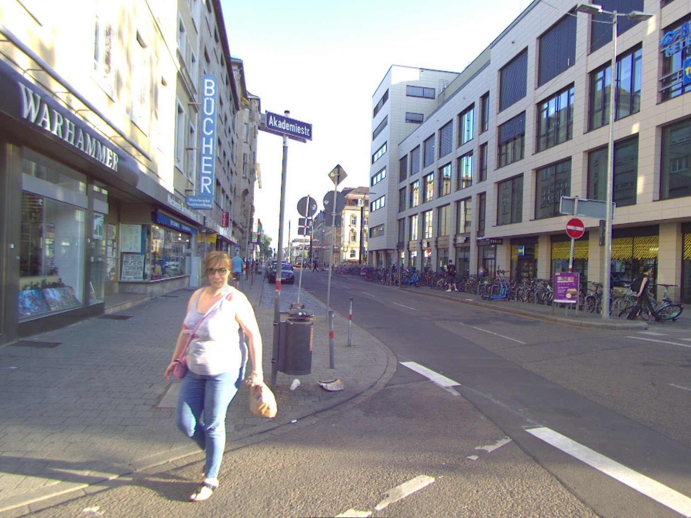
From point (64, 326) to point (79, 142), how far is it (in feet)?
10.6

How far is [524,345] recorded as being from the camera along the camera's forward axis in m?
8.21

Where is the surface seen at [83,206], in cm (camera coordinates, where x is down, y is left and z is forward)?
(-103, 533, 866)

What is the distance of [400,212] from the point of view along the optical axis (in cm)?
6171

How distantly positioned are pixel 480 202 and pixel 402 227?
83.7ft

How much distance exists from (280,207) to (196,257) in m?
17.6

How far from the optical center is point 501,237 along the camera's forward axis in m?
35.0

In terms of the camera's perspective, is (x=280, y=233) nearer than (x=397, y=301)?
Yes

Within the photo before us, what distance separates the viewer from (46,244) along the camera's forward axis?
28.5ft

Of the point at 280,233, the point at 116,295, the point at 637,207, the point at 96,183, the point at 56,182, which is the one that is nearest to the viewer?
the point at 280,233

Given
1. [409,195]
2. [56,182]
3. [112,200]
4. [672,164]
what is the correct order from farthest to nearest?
[409,195] → [672,164] → [112,200] → [56,182]

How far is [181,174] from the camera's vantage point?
1897 cm

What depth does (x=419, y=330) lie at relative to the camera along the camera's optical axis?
384 inches

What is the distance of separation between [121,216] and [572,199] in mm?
23615

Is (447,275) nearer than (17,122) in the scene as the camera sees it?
No

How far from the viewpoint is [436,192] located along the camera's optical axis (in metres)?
49.7

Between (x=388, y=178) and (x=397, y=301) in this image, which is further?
(x=388, y=178)

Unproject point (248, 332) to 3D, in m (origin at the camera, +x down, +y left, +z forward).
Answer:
(1.41, 1.94, 8.47)

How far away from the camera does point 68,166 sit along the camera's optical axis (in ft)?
27.2

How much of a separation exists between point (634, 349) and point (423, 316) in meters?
5.31

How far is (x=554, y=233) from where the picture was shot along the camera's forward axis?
95.7ft

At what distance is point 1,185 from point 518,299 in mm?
16098

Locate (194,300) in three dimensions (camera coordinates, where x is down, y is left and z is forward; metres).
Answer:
(0.27, 1.02, 2.88)
